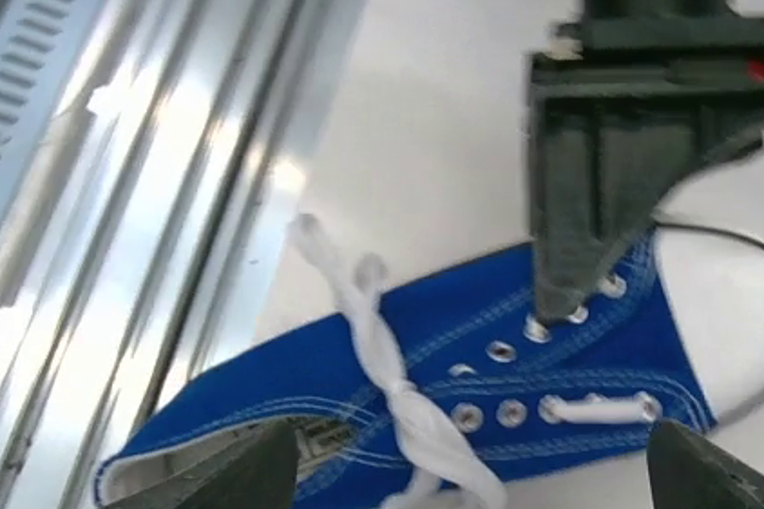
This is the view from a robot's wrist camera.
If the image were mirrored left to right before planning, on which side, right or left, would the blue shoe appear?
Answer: left
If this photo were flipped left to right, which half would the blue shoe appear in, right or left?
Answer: left
